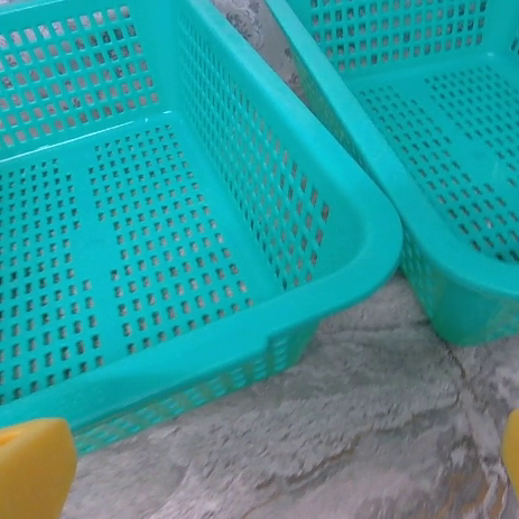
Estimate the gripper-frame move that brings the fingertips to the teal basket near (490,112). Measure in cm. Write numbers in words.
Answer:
seventeen centimetres right, four centimetres up and thirty-one centimetres forward
